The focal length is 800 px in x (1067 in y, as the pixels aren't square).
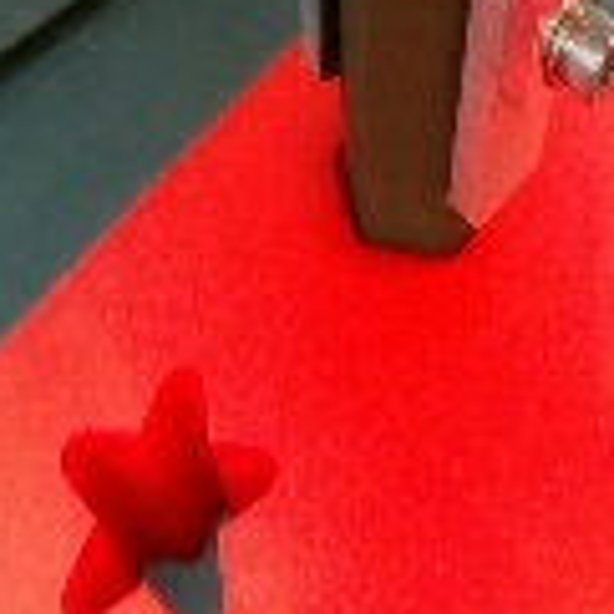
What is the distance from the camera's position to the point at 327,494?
13.6 cm

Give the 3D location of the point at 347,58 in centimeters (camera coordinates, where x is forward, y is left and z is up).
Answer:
(13.4, -0.7, 3.2)

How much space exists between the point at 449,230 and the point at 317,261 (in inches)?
1.03

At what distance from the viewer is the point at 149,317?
0.501ft

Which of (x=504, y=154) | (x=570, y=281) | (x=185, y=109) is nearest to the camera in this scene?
(x=504, y=154)

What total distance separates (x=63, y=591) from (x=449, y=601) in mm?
63

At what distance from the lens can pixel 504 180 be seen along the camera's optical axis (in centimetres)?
13.2

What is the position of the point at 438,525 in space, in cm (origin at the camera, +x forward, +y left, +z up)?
(13.2, -2.2, -2.7)

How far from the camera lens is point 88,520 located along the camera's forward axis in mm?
139

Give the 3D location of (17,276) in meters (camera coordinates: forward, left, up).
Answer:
(0.225, 0.079, 0.006)

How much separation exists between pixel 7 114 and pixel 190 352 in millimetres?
136

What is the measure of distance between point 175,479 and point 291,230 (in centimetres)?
4.2

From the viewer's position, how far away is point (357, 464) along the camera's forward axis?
13.7 cm

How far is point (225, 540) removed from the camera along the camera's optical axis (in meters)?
0.134

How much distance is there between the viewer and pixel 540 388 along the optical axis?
0.140m

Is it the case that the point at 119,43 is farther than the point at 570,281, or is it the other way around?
the point at 119,43

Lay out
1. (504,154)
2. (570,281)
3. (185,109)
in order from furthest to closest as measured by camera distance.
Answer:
(185,109) → (570,281) → (504,154)

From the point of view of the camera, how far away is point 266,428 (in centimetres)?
14.1

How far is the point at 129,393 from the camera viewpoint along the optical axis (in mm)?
147

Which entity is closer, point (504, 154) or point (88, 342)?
point (504, 154)

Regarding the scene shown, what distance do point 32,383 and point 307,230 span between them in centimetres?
5.5

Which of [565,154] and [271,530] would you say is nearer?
[271,530]

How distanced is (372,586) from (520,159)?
0.191 feet
